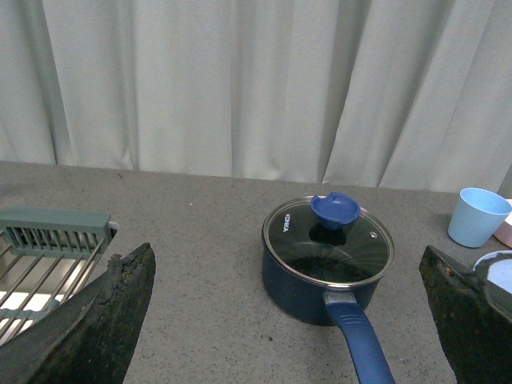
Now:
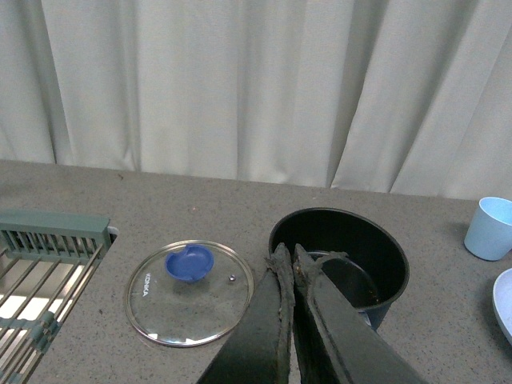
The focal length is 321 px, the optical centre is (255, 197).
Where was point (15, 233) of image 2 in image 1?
[19, 229]
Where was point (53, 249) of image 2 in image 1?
[56, 245]
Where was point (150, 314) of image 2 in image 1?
[150, 300]
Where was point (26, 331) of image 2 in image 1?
[31, 321]
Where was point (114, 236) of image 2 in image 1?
[115, 231]
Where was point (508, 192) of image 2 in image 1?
[490, 185]
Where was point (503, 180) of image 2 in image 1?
[485, 173]
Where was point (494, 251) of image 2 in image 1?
[475, 238]
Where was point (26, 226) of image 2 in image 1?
[30, 222]
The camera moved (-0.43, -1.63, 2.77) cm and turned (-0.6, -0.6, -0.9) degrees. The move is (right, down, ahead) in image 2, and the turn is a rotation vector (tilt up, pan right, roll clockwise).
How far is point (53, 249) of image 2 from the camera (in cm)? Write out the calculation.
In image 1: (56, 245)
Lens distortion: small
Corrected for the turn = (56, 245) rotated by (0.6, 0.6, 0.9) degrees = (60, 238)
Parallax in y = 238 - 249 = -11 px
Pixels from centre = 238 - 197 = 41 px
Depth = (focal length * move down - pixels from centre * move ahead) / parallax = (321 * (-1.63) - 41 * 2.77) / (-11) = (-523.23 - 113.57) / (-11) = -636.8 / (-11) = 57.9 cm
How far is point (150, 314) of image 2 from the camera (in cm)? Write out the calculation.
In image 1: (150, 300)
Lens distortion: small
Corrected for the turn = (150, 300) rotated by (0.6, 0.6, 0.9) degrees = (152, 294)
Parallax in y = 294 - 314 = -20 px
Pixels from centre = 294 - 197 = 97 px
Depth = (focal length * move down - pixels from centre * move ahead) / parallax = (321 * (-1.63) - 97 * 2.77) / (-20) = (-523.23 - 268.69) / (-20) = -791.92 / (-20) = 39.6 cm
